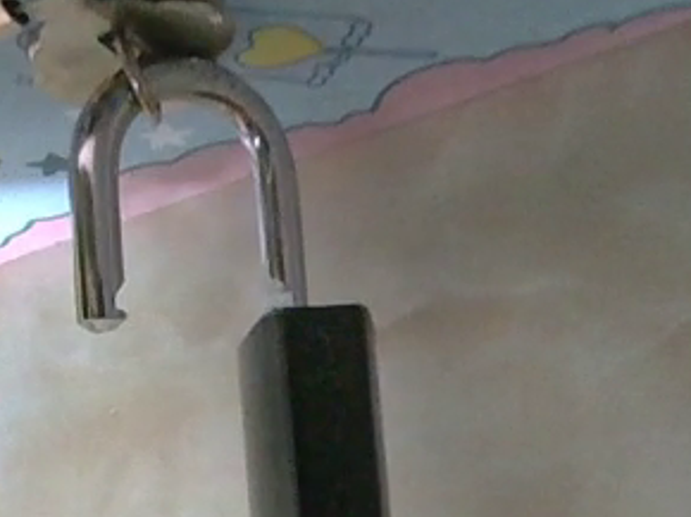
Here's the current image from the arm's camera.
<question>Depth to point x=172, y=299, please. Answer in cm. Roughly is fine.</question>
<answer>14 centimetres.</answer>
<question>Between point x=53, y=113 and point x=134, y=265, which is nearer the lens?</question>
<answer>Point x=53, y=113.</answer>
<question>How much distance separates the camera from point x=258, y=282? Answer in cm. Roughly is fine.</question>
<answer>14 centimetres.</answer>
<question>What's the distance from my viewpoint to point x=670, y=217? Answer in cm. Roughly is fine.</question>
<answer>12 centimetres.</answer>
